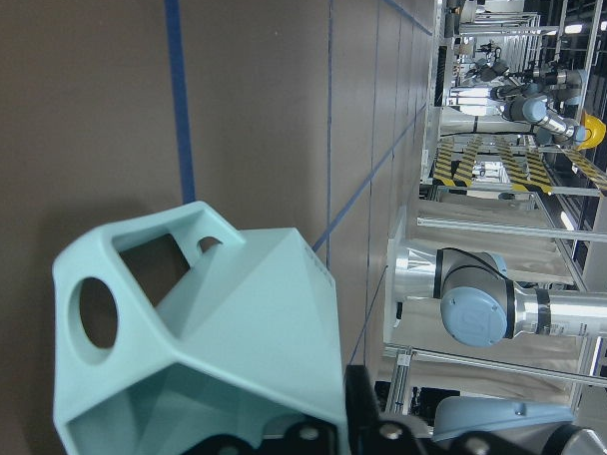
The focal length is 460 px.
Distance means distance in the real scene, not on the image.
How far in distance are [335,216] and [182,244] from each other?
1.007 ft

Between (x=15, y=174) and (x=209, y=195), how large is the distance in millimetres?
107

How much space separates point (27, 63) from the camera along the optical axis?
123 millimetres

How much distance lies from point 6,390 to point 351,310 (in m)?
0.536

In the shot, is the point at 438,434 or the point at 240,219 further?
the point at 438,434

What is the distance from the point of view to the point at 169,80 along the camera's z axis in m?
0.184

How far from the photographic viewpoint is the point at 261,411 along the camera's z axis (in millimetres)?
170

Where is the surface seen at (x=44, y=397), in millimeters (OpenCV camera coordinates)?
(-78, 51, 139)

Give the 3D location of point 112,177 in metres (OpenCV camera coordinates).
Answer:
(-0.066, -0.017, 0.159)

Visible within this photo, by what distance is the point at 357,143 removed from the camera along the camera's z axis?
22.20 inches

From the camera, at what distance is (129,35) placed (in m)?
0.159

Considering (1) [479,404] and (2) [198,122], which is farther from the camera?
(1) [479,404]

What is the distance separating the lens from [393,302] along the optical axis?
1.074m

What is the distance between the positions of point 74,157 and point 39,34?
0.035 metres

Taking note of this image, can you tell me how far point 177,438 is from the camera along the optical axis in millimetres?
162

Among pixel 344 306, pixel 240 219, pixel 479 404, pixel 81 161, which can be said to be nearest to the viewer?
pixel 81 161

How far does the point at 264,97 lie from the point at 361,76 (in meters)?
0.300

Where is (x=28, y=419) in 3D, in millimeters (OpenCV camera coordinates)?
(-80, 56, 134)

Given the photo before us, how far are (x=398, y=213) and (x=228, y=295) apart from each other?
3.351 feet

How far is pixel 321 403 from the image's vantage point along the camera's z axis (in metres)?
0.127

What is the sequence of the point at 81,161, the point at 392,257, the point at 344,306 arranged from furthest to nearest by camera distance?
the point at 392,257 > the point at 344,306 > the point at 81,161

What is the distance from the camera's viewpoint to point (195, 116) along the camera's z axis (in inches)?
8.10

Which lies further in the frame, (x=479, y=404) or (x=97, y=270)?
(x=479, y=404)
